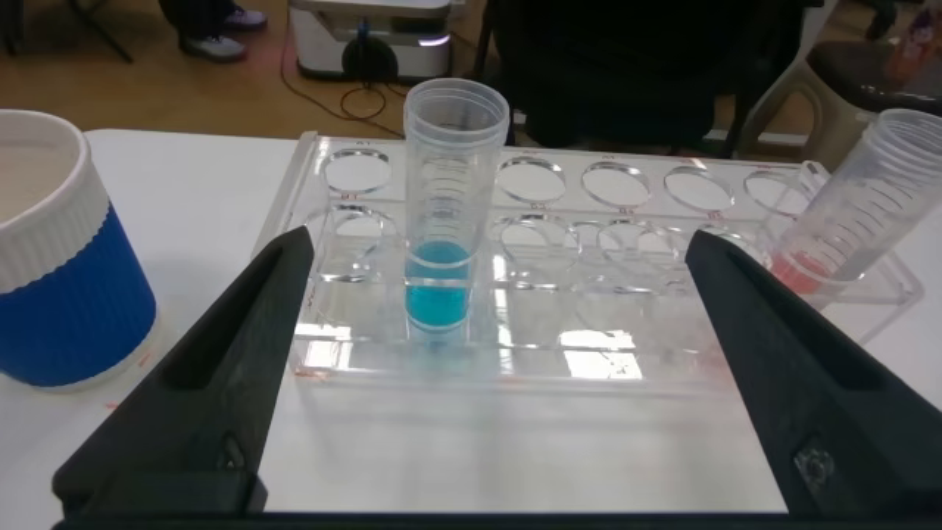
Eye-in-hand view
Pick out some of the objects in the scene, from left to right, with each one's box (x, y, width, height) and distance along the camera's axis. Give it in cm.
- blue and white cup: [0, 110, 157, 280], 16.9 cm
- gray shoe: [180, 37, 67, 26], 177.1 cm
- gray shoe: [224, 6, 44, 25], 197.8 cm
- white electronic device: [290, 0, 160, 84], 168.5 cm
- black office chair: [475, 0, 330, 158], 84.4 cm

